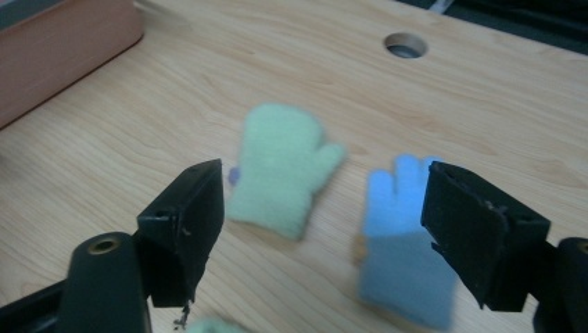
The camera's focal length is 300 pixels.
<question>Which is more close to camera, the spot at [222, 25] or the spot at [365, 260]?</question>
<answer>spot at [365, 260]</answer>
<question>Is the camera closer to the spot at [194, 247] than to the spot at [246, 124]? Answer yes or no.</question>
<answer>yes</answer>
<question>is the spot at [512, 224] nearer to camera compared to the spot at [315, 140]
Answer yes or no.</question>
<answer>yes</answer>
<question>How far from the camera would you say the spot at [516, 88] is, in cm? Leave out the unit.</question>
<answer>30.4</answer>
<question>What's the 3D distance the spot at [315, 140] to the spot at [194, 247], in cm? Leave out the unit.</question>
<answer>18.1</answer>
